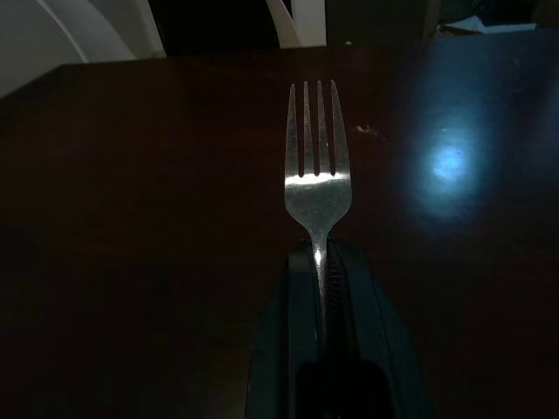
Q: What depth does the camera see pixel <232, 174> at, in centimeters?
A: 29.5
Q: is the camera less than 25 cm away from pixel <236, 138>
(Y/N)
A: N
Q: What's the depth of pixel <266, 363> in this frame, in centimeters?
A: 6.9
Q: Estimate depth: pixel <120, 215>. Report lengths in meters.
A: 0.273
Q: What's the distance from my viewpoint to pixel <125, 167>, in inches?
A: 12.8
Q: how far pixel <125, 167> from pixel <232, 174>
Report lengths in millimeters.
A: 108
